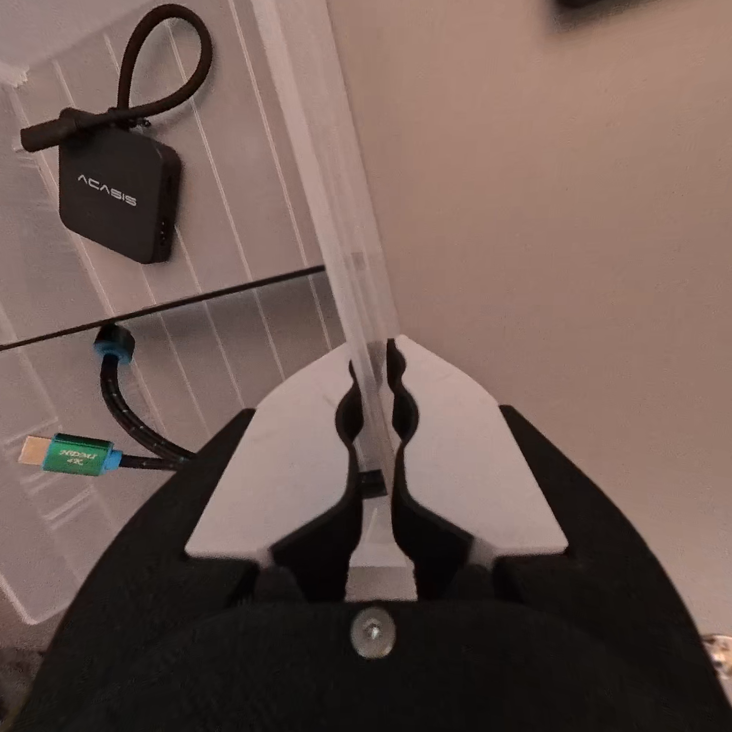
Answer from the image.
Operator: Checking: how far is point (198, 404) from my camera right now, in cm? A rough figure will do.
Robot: 26cm
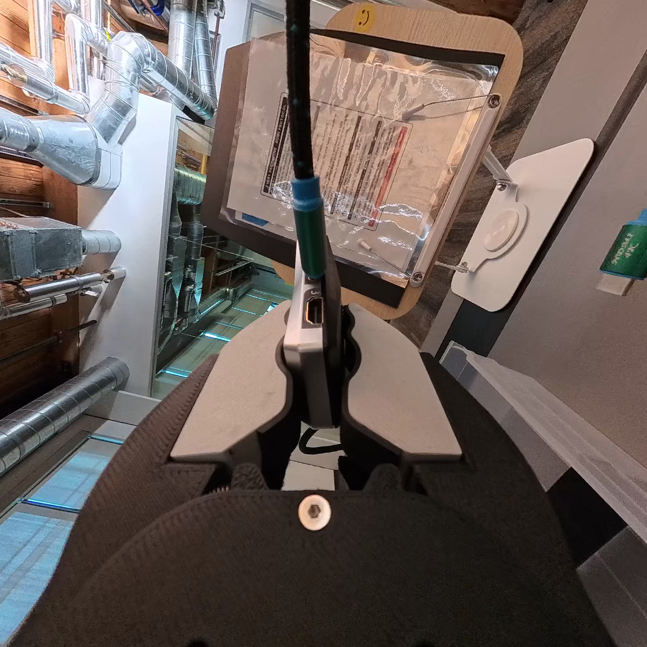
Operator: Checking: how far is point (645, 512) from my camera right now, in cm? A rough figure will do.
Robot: 14cm
